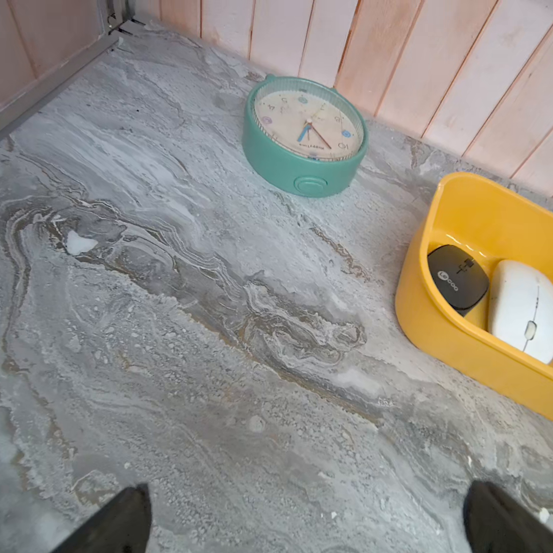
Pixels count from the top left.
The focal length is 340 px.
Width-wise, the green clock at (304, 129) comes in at 4 inches.
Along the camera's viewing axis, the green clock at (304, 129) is 13 inches out.
